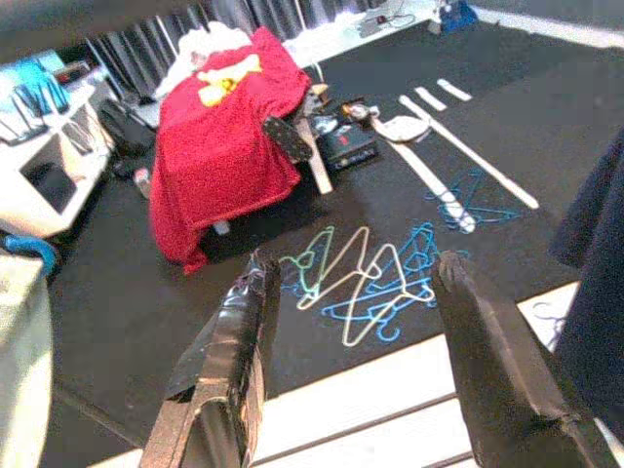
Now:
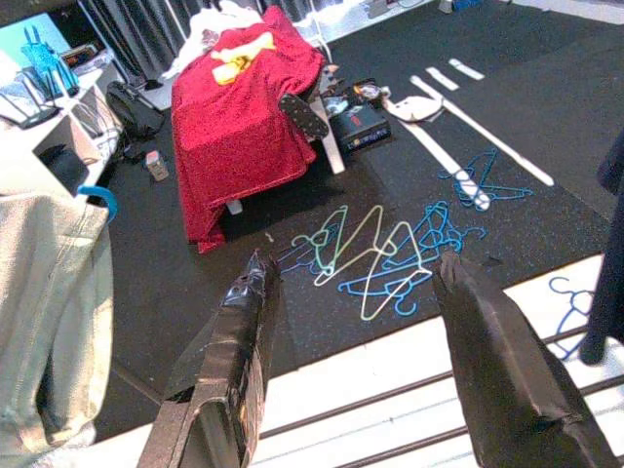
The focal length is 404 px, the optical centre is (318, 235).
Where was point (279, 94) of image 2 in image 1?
[263, 116]
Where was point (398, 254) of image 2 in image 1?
[382, 278]
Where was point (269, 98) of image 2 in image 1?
[253, 121]
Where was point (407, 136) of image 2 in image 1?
[394, 157]
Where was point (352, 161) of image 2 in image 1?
[339, 181]
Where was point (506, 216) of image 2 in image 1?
[491, 239]
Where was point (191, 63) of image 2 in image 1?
[179, 85]
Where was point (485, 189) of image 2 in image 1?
[470, 211]
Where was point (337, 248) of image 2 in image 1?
[322, 270]
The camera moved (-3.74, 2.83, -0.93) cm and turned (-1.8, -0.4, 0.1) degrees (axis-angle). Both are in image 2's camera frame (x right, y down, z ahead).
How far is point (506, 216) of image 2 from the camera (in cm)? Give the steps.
Match in image 1: (491, 239)
Lens distortion: small
Without the rotation = (491, 239) rotated by (1.8, 0.4, -0.1) degrees = (494, 226)
Shift in x = 494 - 506 = -12 px
Pixels from centre = 494 - 318 = 176 px
Depth = (focal length * move right - pixels from centre * move ahead) / shift = (404 * (-3.74) - 176 * (-0.93)) / (-12) = (-1510.96 - (-163.68)) / (-12) = -1347.28 / (-12) = 112.3 cm
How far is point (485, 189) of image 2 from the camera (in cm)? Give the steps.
Match in image 1: (470, 211)
Lens distortion: small
Without the rotation = (470, 211) rotated by (1.8, 0.4, -0.1) degrees = (474, 198)
Shift in x = 474 - 485 = -11 px
Pixels from centre = 474 - 318 = 156 px
Depth = (focal length * move right - pixels from centre * move ahead) / shift = (404 * (-3.74) - 156 * (-0.93)) / (-11) = (-1510.96 - (-145.08)) / (-11) = -1365.88 / (-11) = 124.2 cm
